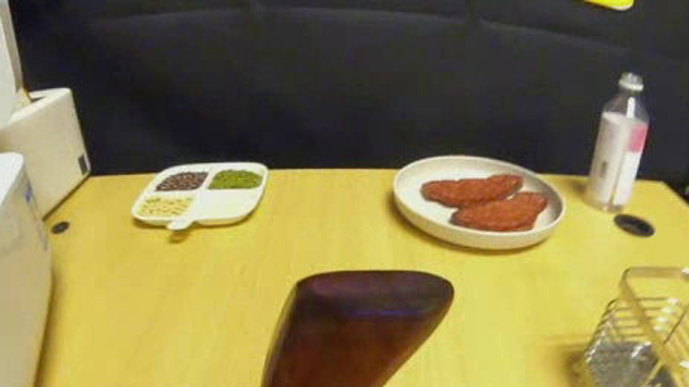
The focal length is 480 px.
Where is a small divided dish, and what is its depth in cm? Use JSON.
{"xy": [208, 193], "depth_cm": 56.9}
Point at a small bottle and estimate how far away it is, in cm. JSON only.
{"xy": [626, 118], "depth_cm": 43.6}
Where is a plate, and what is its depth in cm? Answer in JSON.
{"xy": [453, 166], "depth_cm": 57.7}
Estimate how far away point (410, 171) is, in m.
0.566
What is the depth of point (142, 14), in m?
0.588
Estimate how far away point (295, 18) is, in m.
0.596
